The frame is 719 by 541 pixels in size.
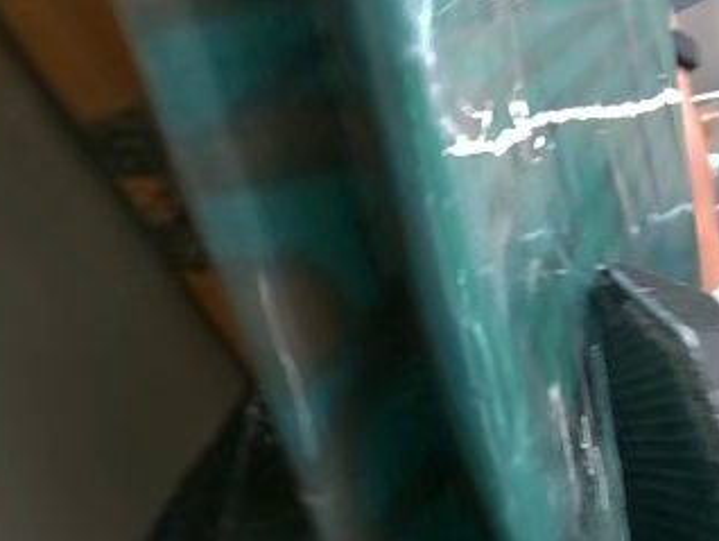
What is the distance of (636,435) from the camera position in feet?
0.246

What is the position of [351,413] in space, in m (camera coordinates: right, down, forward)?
(-0.001, 0.010, 0.064)

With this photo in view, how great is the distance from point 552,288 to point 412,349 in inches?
1.01

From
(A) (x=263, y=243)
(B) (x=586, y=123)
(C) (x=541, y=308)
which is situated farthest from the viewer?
(B) (x=586, y=123)

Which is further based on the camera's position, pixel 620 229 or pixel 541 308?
pixel 620 229

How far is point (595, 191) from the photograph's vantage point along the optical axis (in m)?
0.112

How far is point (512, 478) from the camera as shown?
68mm

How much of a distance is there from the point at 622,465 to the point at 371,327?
0.028 m

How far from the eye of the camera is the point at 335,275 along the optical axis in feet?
0.209

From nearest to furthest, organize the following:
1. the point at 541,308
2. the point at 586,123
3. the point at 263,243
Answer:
the point at 263,243 → the point at 541,308 → the point at 586,123

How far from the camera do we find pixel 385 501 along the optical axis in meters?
0.066

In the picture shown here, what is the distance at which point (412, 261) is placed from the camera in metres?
0.065

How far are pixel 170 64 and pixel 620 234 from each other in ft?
0.259

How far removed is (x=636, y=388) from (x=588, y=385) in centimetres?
1.7

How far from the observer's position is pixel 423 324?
0.066 m

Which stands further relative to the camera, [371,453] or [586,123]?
[586,123]

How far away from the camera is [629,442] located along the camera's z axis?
7.6 centimetres

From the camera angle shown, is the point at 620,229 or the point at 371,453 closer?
the point at 371,453

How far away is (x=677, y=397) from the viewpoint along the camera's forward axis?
0.070 m

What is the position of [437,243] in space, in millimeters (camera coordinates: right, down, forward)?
(6, -2, 64)

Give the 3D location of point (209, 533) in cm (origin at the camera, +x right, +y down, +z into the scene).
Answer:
(-1.1, 1.9, 6.5)

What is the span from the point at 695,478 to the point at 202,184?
0.042m
